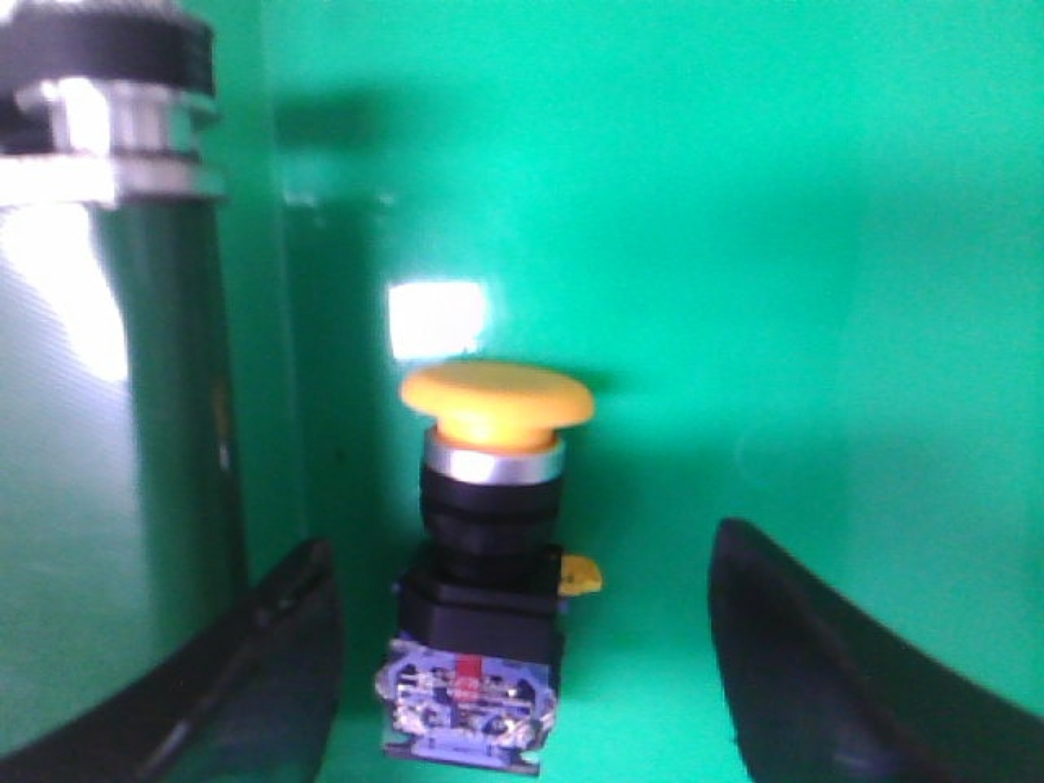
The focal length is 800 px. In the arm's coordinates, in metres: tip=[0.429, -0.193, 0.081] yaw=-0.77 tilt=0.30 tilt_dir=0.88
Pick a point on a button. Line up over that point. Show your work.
Button: at (491, 491)
Spot straight below the gripper: (540, 527)
Error right in the picture ≈ -0.009 m
Error up in the picture ≈ 0.008 m
Picture right, in the arm's axes = (cos(yaw), sin(yaw)) = (cos(-0.77), sin(-0.77)) = (0.718, -0.696)
Picture up, in the arm's axes = (-sin(yaw), cos(yaw)) = (0.696, 0.718)
Move = error right × picture right + error up × picture up = -0.009 × (0.718, -0.696) + 0.008 × (0.696, 0.718) = (-0.001, 0.012) m
New position = tip + move = (0.429, -0.193) + (-0.001, 0.012) = (0.428, -0.181) m
Length of the move = √((-0.001)² + 0.012²) = 0.012 m
Lined up before the move (within 0.02 m)? 0.012 < 0.02, so yes
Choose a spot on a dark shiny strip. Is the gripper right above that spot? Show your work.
Dark shiny strip: at (180, 416)
Spot straight below the gripper: (540, 527)
Error right in the picture ≈ -0.052 m
Error up in the picture ≈ 0.026 m
Picture right, in the arm's axes = (cos(yaw), sin(yaw)) = (cos(-0.77), sin(-0.77)) = (0.718, -0.696)
Picture up, in the arm's axes = (-sin(yaw), cos(yaw)) = (0.696, 0.718)
Move = error right × picture right + error up × picture up = -0.052 × (0.718, -0.696) + 0.026 × (0.696, 0.718) = (-0.019, 0.055) m
New position = tip + move = (0.429, -0.193) + (-0.019, 0.055) = (0.410, -0.138) m
Length of the move = √((-0.019)² + 0.055²) = 0.058 m
Lined up (within 0.02 m)? 0.058 ≥ 0.02, so no
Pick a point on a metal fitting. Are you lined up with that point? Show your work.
Metal fitting: at (98, 97)
Spot straight below the gripper: (540, 527)
Error right in the picture ≈ -0.058 m
Error up in the picture ≈ 0.070 m
Picture right, in the arm's axes = (cos(yaw), sin(yaw)) = (cos(-0.77), sin(-0.77)) = (0.718, -0.696)
Picture up, in the arm's axes = (-sin(yaw), cos(yaw)) = (0.696, 0.718)
Move = error right × picture right + error up × picture up = -0.058 × (0.718, -0.696) + 0.070 × (0.696, 0.718) = (0.007, 0.091) m
New position = tip + move = (0.429, -0.193) + (0.007, 0.091) = (0.436, -0.102) m
Length of the move = √(0.007² + 0.091²) = 0.091 m
Lined up (within 0.02 m)? 0.091 ≥ 0.02, so no
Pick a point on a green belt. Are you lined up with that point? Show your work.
Green belt: at (783, 245)
Spot straight below the gripper: (540, 527)
Error right in the picture ≈ 0.053 m
Error up in the picture ≈ 0.054 m
Picture right, in the arm's axes = (cos(yaw), sin(yaw)) = (cos(-0.77), sin(-0.77)) = (0.718, -0.696)
Picture up, in the arm's axes = (-sin(yaw), cos(yaw)) = (0.696, 0.718)
Move = error right × picture right + error up × picture up = 0.053 × (0.718, -0.696) + 0.054 × (0.696, 0.718) = (0.076, 0.002) m
New position = tip + move = (0.429, -0.193) + (0.076, 0.002) = (0.505, -0.191) m
Length of the move = √(0.076² + 0.002²) = 0.076 m
Lined up (within 0.02 m)? 0.076 ≥ 0.02, so no
